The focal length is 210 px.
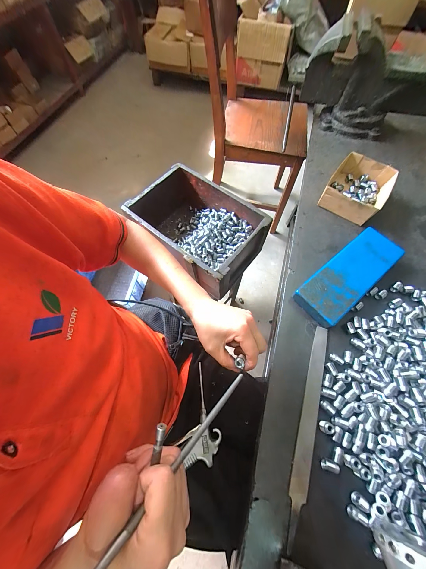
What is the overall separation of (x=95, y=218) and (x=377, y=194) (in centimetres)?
63.6

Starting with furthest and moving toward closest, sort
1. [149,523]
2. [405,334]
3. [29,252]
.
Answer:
[405,334] > [29,252] > [149,523]

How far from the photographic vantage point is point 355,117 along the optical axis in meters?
0.613

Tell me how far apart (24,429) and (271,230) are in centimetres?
121.7

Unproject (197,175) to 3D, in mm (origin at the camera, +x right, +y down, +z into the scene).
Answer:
(-46, -331, 637)

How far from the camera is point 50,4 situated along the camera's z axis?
1321 millimetres

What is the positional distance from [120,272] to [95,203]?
826mm

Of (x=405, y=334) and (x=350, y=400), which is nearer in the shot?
(x=350, y=400)

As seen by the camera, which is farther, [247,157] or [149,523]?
[247,157]

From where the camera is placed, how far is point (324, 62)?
0.558 metres

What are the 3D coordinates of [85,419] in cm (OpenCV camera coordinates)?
(-13.2, 13.9, 21.6)

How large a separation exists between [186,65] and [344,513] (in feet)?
8.714

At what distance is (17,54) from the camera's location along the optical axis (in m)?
1.551

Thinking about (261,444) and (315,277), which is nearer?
(261,444)

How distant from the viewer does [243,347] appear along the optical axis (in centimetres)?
26.8

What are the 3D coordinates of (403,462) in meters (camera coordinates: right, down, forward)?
(0.260, 0.242, 0.286)

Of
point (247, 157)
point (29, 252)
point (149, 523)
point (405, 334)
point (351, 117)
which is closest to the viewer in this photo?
point (149, 523)

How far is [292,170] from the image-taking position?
2.910 feet

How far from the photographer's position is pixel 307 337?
1.263 ft

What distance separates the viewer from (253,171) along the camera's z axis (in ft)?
4.586

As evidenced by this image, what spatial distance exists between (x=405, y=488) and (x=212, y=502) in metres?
0.271

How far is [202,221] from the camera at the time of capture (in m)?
0.693

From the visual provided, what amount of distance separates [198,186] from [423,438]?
72.5 cm
